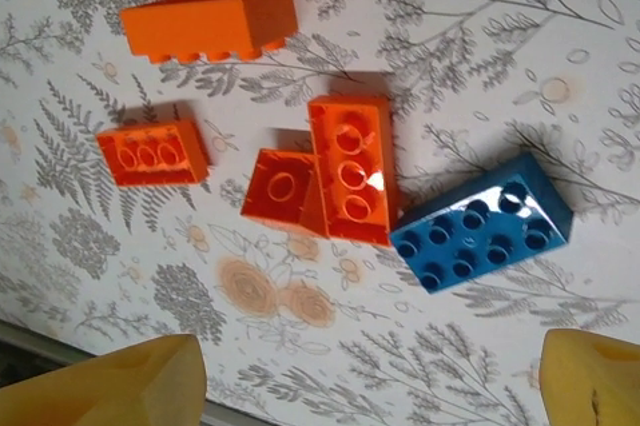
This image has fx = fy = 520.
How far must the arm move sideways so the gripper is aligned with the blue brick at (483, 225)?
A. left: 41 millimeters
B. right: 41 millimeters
B.
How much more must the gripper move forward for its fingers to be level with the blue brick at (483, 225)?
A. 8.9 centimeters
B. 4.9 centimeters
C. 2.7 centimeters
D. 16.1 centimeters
A.
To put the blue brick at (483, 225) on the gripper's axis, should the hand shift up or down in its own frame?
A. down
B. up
A.
